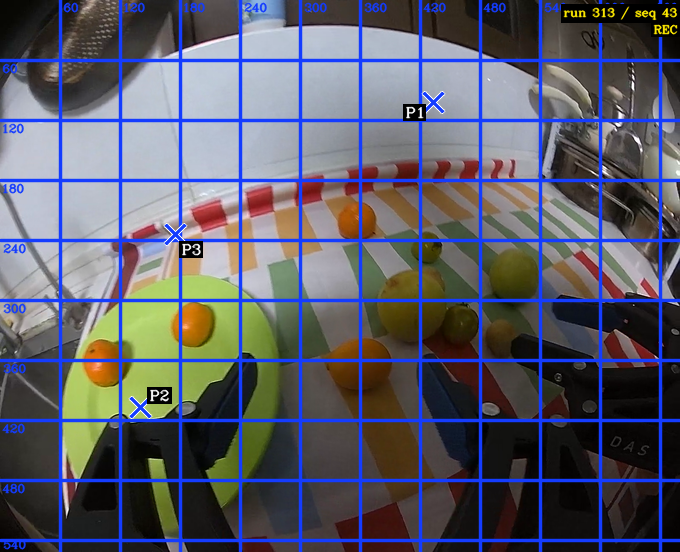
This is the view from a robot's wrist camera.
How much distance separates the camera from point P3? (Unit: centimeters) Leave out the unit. 29.8
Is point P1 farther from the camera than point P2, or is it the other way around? point P1
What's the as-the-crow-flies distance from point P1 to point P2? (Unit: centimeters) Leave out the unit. 50.1
